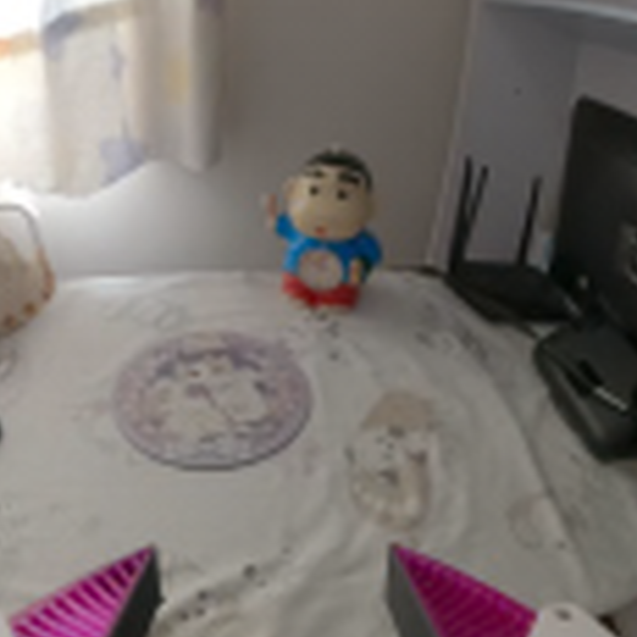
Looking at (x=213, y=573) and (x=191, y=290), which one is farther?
(x=191, y=290)

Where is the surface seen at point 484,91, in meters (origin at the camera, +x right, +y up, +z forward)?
(0.339, 0.462, 0.857)

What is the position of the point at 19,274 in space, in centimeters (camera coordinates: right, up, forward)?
(-41.3, 7.2, 58.3)

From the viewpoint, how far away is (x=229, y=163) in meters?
0.888

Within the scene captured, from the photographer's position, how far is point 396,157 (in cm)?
94.0

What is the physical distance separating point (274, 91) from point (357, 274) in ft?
1.335

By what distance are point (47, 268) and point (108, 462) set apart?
40.4 cm

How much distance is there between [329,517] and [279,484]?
0.195ft

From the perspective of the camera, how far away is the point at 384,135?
2.986 ft

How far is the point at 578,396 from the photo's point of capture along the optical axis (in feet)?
1.832

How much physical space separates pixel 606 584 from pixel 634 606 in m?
0.218

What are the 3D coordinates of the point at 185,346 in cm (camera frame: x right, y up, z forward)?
(-16.8, -3.3, 60.0)

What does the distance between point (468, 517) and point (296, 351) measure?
0.298m

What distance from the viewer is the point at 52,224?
869 mm

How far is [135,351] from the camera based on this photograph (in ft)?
1.895

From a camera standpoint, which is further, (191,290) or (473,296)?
(473,296)

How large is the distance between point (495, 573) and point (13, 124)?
943 mm

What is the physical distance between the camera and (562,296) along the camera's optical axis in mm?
798

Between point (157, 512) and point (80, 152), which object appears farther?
point (80, 152)

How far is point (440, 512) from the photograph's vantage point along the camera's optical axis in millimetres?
441

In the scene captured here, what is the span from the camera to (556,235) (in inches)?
28.10

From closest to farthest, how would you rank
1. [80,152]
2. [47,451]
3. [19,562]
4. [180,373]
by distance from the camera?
[19,562]
[47,451]
[180,373]
[80,152]

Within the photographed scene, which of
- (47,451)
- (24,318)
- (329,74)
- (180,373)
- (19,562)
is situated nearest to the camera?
(19,562)
